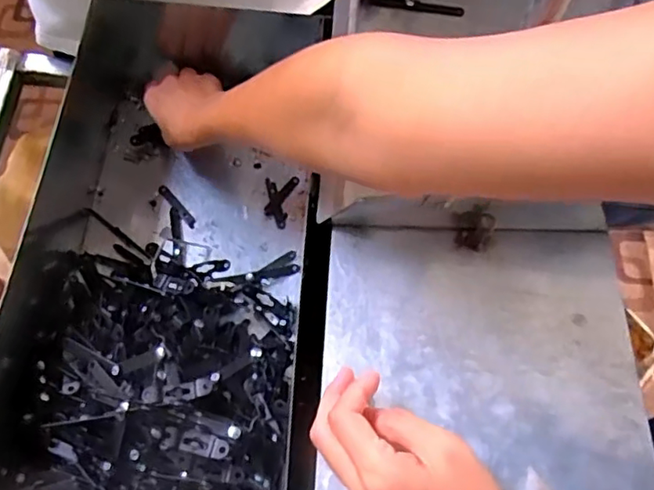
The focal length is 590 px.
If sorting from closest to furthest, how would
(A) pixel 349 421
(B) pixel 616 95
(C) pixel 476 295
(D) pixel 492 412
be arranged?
(B) pixel 616 95, (A) pixel 349 421, (D) pixel 492 412, (C) pixel 476 295

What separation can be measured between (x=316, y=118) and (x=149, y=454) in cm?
23.8

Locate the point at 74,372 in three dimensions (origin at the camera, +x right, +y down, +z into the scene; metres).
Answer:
(-0.178, 0.090, 0.406)

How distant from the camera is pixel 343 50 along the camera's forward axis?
30.0 centimetres

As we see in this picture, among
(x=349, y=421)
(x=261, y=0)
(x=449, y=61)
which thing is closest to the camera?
(x=449, y=61)

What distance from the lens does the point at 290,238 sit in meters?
0.544

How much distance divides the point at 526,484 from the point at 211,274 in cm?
28.9

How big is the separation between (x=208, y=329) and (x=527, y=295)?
232mm

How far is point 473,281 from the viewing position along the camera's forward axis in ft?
1.359

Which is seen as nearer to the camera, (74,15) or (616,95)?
(616,95)

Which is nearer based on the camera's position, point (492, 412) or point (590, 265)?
point (492, 412)

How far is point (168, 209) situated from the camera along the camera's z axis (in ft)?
1.789

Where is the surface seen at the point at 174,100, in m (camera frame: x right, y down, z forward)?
(-0.129, -0.122, 0.493)

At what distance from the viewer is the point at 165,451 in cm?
37.0

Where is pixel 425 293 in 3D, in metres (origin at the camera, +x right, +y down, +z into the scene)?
(0.067, 0.033, 0.406)

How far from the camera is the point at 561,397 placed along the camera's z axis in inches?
14.85

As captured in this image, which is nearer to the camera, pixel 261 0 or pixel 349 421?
pixel 349 421

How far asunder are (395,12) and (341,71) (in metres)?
0.254

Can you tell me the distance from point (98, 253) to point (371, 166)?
317 mm

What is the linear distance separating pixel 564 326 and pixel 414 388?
0.112m

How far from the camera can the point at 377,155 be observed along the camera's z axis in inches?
11.50

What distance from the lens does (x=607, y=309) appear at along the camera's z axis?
1.331 feet

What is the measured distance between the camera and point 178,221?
0.541 m
